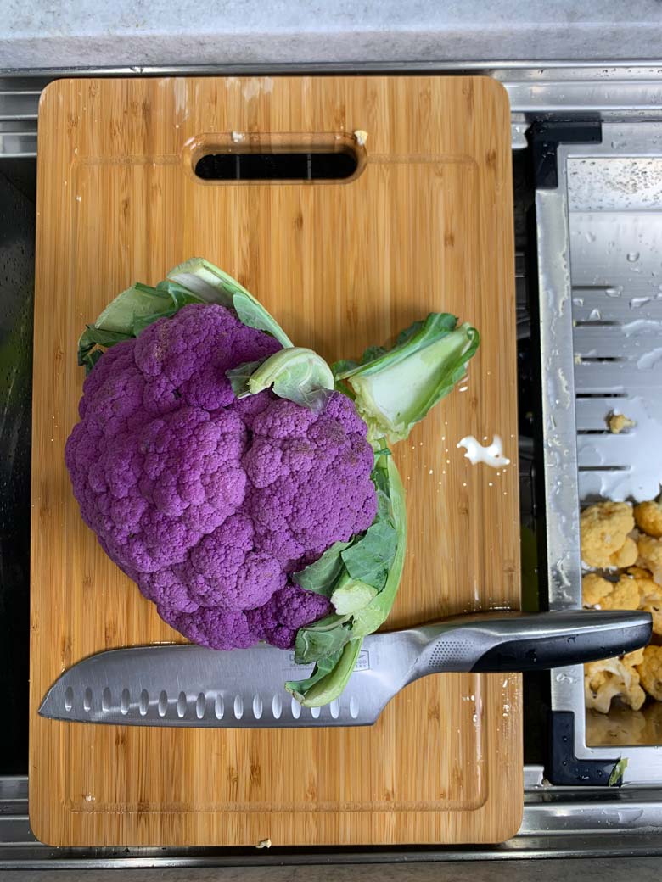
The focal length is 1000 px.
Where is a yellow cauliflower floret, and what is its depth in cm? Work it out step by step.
Location: (608, 534)
Edge pixels: (605, 502), (610, 566)
Apparent span = sqrt((610 - 605)**2 + (566 - 502)**2) = 64 px
Real span ~ 3.6 cm
Distance = focal length * real span / apparent span = 1000 * 3.6 / 64 = 56.2 cm
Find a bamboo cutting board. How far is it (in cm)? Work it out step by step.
Location: (331, 309)
Edge pixels: (283, 82), (283, 844)
Apparent span = 844 - 82 = 762 px
Real span ~ 39.0 cm
Distance = focal length * real span / apparent span = 1000 * 39.0 / 762 = 51.2 cm
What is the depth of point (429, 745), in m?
0.509
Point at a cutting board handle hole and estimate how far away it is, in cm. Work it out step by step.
Location: (274, 159)
Edge pixels: (182, 157), (365, 159)
Apparent span = sqrt((365 - 182)**2 + (159 - 157)**2) = 183 px
Real span ~ 9.8 cm
Distance = focal length * real span / apparent span = 1000 * 9.8 / 183 = 53.6 cm
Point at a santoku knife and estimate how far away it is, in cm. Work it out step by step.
Location: (366, 689)
Edge pixels: (39, 711), (647, 632)
Apparent span = sqrt((647 - 39)**2 + (711 - 632)**2) = 613 px
Real span ~ 30.2 cm
Distance = focal length * real span / apparent span = 1000 * 30.2 / 613 = 49.3 cm
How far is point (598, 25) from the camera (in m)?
0.502
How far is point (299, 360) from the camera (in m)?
0.417
